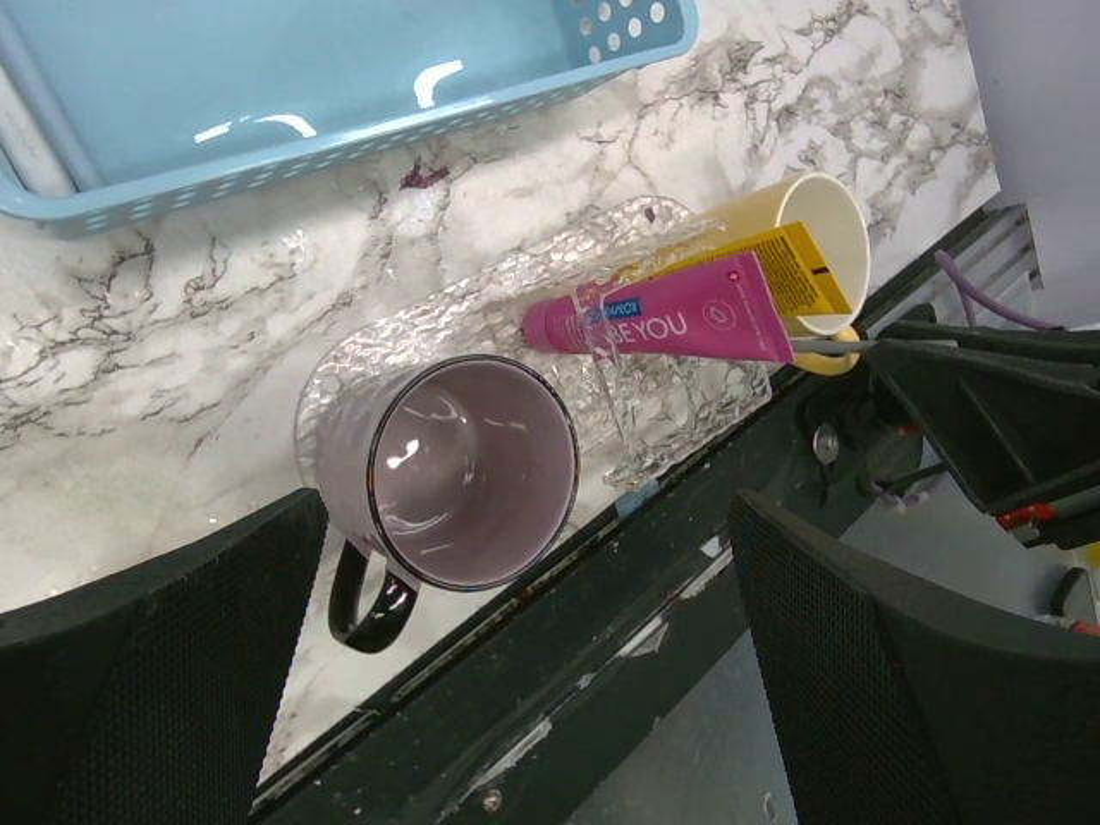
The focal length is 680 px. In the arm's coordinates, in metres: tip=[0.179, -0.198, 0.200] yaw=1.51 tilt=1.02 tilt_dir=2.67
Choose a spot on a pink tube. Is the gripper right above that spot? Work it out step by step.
Pink tube: pixel (708, 310)
Where the gripper would land: (369, 479)
Offset right in the picture: about 0.114 m
Offset up in the picture: about 0.064 m
Picture right, in the arm's axes = (cos(yaw), sin(yaw)) = (cos(1.51), sin(1.51)) = (0.061, 0.998)
Picture up, in the arm's axes = (-sin(yaw), cos(yaw)) = (-0.998, 0.061)
Move = offset right * picture right + offset up * picture up = 0.114 * (0.061, 0.998) + 0.064 * (-0.998, 0.061) = (-0.057, 0.118) m
Goal = tip + move = (0.179, -0.198) + (-0.057, 0.118) = (0.122, -0.080) m
Distance to move = sqrt((-0.057)^2 + 0.118^2) = 0.131 m
Lined up (within 0.02 m)? 0.131 >= 0.02, so no
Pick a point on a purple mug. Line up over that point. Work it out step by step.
Purple mug: pixel (449, 473)
Where the gripper would land: (369, 479)
Offset right in the picture: about 0.062 m
Offset up in the picture: about -0.003 m
Picture right, in the arm's axes = (cos(yaw), sin(yaw)) = (cos(1.51), sin(1.51)) = (0.061, 0.998)
Picture up, in the arm's axes = (-sin(yaw), cos(yaw)) = (-0.998, 0.061)
Move = offset right * picture right + offset up * picture up = 0.062 * (0.061, 0.998) + (-0.003) * (-0.998, 0.061) = (0.007, 0.062) m
Goal = tip + move = (0.179, -0.198) + (0.007, 0.062) = (0.186, -0.136) m
Distance to move = sqrt(0.007^2 + 0.062^2) = 0.062 m
Lined up to begin with (within 0.02 m)? 0.062 >= 0.02, so no
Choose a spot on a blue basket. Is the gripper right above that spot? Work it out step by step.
Blue basket: pixel (609, 38)
Where the gripper would land: (369, 479)
Offset right in the picture: about 0.137 m
Offset up in the picture: about 0.224 m
Picture right, in the arm's axes = (cos(yaw), sin(yaw)) = (cos(1.51), sin(1.51)) = (0.061, 0.998)
Picture up, in the arm's axes = (-sin(yaw), cos(yaw)) = (-0.998, 0.061)
Move = offset right * picture right + offset up * picture up = 0.137 * (0.061, 0.998) + 0.224 * (-0.998, 0.061) = (-0.215, 0.150) m
Goal = tip + move = (0.179, -0.198) + (-0.215, 0.150) = (-0.036, -0.048) m
Distance to move = sqrt((-0.215)^2 + 0.150^2) = 0.262 m
Lined up (within 0.02 m)? 0.262 >= 0.02, so no
